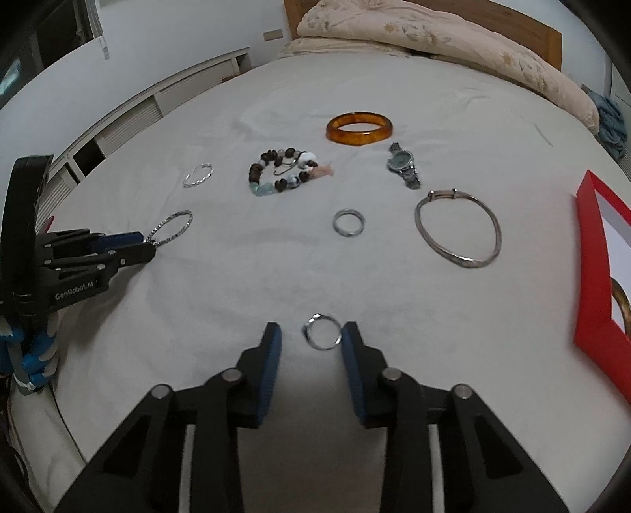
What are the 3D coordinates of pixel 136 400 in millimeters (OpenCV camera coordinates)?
(-108, 82, 101)

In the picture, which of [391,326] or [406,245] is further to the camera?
[406,245]

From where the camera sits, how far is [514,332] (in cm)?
9.6

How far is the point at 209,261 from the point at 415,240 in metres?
0.137

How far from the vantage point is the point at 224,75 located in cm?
127.6

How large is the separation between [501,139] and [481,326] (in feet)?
0.922

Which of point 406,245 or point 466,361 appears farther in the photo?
point 406,245

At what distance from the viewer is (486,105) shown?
0.302 metres

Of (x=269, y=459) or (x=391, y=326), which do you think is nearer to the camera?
(x=269, y=459)

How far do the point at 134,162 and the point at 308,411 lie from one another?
1.649ft

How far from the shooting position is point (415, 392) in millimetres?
66

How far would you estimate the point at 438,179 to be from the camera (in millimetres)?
173

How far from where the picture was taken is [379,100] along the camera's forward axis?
1.000 ft

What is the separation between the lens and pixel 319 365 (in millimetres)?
108

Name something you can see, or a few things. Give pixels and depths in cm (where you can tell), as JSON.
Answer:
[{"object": "white bedsheet", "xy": [277, 98], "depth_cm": 37.3}, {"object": "small silver ring", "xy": [322, 335]}, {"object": "amber bangle", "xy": [359, 127]}, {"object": "red box", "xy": [591, 276]}, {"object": "bead bracelet", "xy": [282, 173]}, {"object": "thin silver bangle", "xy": [458, 229]}]

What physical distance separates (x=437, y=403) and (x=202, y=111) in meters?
0.639

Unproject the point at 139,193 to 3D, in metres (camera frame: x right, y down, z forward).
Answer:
(-0.230, -0.096, 0.249)

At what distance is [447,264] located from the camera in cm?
12.8
